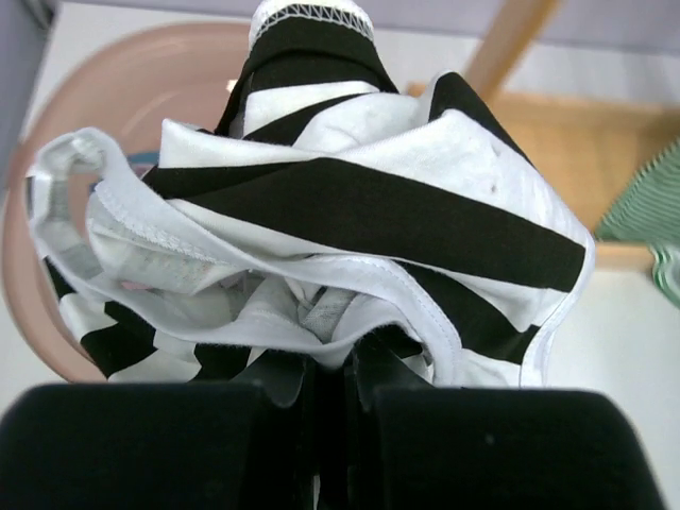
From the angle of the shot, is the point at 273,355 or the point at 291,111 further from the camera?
the point at 291,111

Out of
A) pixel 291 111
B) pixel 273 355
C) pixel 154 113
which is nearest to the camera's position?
pixel 273 355

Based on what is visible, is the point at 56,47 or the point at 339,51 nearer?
the point at 339,51

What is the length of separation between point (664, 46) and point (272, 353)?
89.9cm

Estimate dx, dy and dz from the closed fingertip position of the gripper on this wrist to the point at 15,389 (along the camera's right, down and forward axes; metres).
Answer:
(-0.334, 0.115, 0.273)

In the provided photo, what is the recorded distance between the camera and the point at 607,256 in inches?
19.91

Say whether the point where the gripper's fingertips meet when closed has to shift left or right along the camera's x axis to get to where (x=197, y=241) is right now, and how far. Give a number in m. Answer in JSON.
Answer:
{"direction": "left", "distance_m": 0.032}

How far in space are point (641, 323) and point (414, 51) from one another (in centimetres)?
49.4

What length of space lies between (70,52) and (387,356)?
2.259 feet

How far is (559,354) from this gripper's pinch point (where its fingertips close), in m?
0.441

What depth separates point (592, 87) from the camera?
0.644 meters

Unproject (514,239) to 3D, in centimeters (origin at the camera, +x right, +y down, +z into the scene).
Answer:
(4.7, -0.5, 11.3)

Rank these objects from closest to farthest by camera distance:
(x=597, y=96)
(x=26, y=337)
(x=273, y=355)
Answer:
(x=273, y=355) → (x=26, y=337) → (x=597, y=96)

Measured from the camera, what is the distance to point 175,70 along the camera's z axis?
1.620 ft

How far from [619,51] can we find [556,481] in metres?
0.864

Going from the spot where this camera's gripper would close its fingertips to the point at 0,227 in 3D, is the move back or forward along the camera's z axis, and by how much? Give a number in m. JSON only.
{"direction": "forward", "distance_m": 0.211}

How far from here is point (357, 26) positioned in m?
0.135

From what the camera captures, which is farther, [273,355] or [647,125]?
[647,125]

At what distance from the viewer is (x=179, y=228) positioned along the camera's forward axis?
9.8 cm

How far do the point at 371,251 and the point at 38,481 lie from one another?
0.244 feet

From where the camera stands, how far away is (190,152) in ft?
0.338

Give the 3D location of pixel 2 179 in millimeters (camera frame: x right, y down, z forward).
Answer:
(-415, -98, 501)

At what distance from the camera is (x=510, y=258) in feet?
0.368

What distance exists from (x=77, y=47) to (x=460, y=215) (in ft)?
2.234

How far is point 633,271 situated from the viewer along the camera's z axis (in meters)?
0.540

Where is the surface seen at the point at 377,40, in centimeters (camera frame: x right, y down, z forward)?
(5.6, -33.5, 63.3)

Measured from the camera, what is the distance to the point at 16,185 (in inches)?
14.75
